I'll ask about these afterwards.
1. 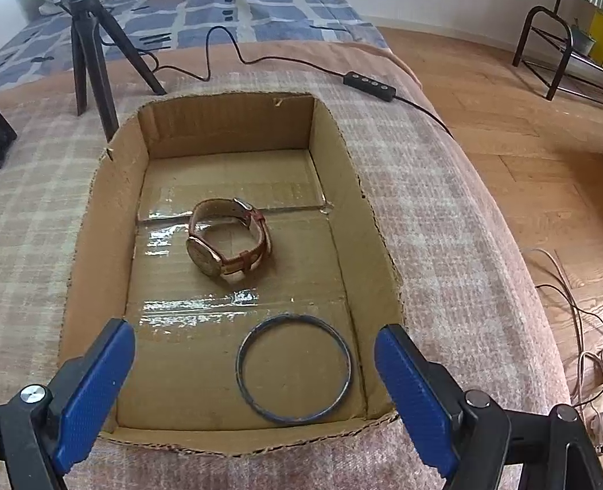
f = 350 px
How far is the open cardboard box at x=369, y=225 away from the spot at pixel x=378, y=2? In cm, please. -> 164.2 cm
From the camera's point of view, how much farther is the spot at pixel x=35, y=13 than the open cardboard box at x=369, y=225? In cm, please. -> 53.3 cm
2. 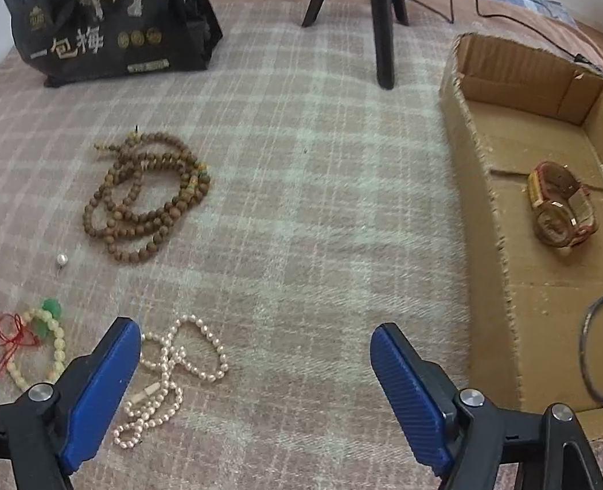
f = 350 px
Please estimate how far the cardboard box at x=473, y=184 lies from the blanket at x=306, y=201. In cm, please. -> 10.2 cm
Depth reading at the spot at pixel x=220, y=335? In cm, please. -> 18.4 cm
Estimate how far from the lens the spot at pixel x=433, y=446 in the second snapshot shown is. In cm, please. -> 7.0 cm
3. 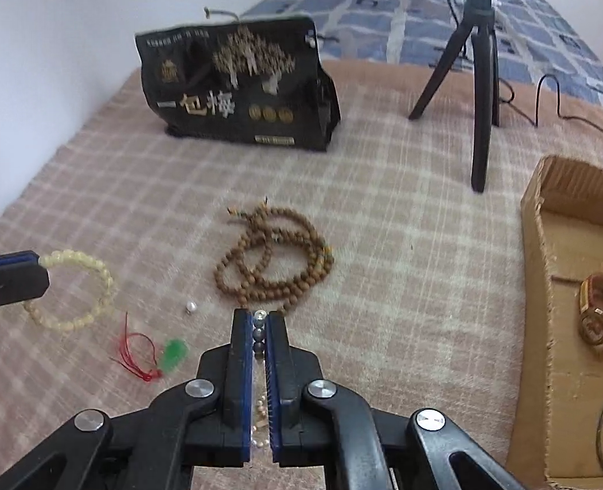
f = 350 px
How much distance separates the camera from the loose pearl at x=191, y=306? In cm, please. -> 27.8 cm
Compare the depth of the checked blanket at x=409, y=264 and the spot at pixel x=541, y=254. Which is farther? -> the checked blanket at x=409, y=264
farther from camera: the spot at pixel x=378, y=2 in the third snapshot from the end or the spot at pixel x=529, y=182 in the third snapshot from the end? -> the spot at pixel x=378, y=2 in the third snapshot from the end
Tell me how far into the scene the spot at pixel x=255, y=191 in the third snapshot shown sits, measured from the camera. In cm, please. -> 35.2 cm
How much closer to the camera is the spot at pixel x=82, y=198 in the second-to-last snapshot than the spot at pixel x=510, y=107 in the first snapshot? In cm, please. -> 88.3 cm
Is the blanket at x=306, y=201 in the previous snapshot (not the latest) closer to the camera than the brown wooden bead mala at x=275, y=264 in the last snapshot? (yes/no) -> yes
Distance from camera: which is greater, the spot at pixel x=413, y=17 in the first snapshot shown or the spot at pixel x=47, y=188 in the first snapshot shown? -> the spot at pixel x=413, y=17 in the first snapshot shown
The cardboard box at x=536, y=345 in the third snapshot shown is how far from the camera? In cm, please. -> 19.1 cm
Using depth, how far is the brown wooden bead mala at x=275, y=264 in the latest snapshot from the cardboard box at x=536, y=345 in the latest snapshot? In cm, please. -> 21.5 cm
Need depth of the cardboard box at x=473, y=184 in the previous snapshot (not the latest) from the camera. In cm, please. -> 17.7 cm
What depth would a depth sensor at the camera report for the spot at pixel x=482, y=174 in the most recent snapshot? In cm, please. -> 32.3 cm
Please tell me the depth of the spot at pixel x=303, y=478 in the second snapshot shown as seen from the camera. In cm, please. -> 14.8 cm
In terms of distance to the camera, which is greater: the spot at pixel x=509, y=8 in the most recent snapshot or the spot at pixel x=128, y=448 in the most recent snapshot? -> the spot at pixel x=509, y=8 in the most recent snapshot
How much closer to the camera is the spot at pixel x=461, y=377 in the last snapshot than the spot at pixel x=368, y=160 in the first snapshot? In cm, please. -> 11.2 cm
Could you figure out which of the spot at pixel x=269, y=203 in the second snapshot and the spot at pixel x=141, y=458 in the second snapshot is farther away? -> the spot at pixel x=269, y=203 in the second snapshot
